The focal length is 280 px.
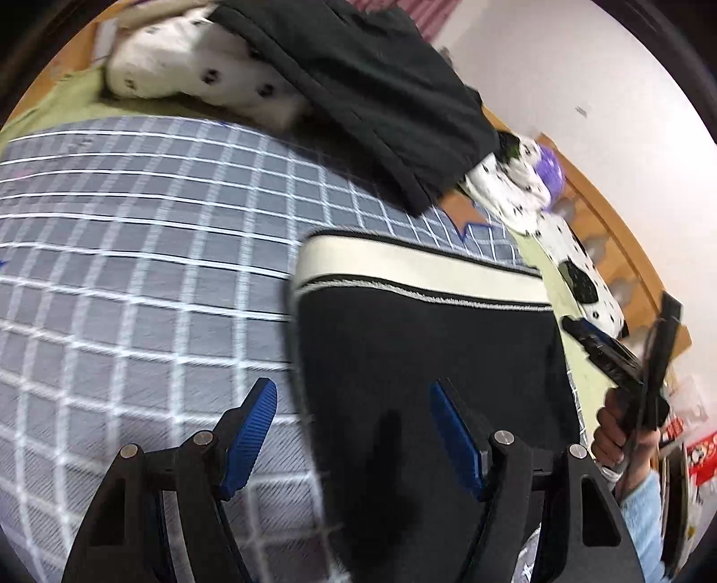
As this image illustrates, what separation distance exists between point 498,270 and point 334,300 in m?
0.162

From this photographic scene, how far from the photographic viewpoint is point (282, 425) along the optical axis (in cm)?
15.5

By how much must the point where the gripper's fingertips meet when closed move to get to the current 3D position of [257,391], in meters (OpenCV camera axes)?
(-0.038, -0.003, -0.029)

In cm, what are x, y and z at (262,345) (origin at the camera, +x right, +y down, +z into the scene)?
(-6.1, 2.3, 17.8)

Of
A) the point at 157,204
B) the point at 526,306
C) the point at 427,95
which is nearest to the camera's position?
the point at 157,204

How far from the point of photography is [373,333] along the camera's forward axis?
0.148 meters

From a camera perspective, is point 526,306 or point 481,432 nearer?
point 481,432

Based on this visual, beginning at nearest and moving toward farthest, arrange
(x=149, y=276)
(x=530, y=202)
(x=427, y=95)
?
(x=149, y=276) → (x=427, y=95) → (x=530, y=202)

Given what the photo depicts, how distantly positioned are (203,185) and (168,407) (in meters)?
0.212

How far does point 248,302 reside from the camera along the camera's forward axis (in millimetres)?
189

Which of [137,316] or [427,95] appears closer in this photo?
[137,316]

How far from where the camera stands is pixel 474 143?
0.354m

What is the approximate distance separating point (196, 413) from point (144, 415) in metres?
0.033

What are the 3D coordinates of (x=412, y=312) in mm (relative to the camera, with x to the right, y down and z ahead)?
(35, 1, 167)

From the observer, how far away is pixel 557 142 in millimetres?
955

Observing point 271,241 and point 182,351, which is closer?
point 182,351

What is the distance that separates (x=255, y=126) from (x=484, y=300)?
368 mm

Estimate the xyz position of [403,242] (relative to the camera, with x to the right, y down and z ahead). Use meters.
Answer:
(0.034, -0.047, 0.183)

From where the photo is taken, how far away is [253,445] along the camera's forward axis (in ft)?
0.275

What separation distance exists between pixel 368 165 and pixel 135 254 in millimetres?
353

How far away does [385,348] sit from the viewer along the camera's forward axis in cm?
14.7

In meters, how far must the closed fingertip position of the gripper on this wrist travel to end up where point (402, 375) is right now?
0.030

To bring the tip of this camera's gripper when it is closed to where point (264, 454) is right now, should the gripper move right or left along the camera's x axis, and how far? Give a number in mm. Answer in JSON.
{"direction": "left", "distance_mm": 52}

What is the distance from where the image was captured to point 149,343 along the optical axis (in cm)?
13.7

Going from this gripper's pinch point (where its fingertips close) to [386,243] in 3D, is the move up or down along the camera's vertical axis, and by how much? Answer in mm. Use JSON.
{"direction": "up", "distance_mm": 79}

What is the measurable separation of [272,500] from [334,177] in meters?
0.350

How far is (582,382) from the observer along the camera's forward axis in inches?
15.88
